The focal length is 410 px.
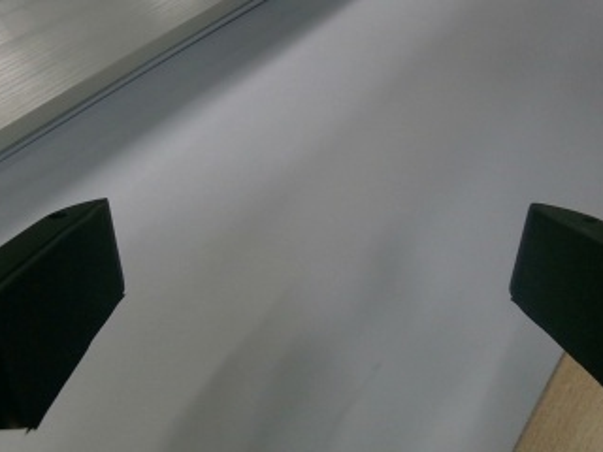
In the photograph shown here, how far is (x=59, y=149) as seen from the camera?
19.6 cm

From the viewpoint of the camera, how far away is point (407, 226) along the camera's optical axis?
0.561 feet

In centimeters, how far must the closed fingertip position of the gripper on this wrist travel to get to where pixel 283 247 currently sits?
5.4

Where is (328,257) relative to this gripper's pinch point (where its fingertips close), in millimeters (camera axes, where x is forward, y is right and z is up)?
(49, 4, -6)

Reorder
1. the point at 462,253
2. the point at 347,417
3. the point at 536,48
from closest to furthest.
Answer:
the point at 347,417
the point at 462,253
the point at 536,48

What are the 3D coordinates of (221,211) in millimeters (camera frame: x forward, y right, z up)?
(175, -35, 6)

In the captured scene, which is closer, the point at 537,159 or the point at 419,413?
the point at 419,413

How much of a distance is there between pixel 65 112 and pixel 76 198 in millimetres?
55

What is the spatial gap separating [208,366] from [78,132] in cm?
14.2

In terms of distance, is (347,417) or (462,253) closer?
(347,417)

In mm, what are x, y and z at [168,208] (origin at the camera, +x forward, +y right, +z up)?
(176, -58, 8)

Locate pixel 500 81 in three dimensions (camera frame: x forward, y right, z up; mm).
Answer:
(225, 108, 79)

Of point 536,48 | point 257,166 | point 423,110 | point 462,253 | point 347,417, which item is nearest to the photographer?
point 347,417

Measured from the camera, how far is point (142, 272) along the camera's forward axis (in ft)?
0.517

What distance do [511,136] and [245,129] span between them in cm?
13.0

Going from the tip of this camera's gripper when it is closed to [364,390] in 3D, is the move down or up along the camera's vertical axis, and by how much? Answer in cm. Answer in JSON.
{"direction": "down", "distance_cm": 4.7}

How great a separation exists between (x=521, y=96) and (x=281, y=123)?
12.7 centimetres

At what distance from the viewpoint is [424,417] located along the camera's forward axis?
12.8 cm

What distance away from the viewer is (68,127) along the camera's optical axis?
0.205 meters

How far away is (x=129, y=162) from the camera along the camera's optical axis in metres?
0.191

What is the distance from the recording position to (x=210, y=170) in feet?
0.618

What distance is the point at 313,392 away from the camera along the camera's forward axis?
0.434 feet

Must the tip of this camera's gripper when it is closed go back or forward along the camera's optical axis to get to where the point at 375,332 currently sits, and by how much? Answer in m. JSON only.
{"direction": "forward", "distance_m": 0.032}

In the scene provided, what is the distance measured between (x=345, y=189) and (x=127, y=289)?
0.326 ft

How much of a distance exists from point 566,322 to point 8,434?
0.145 m

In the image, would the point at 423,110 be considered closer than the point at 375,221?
No

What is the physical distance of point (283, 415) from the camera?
128mm
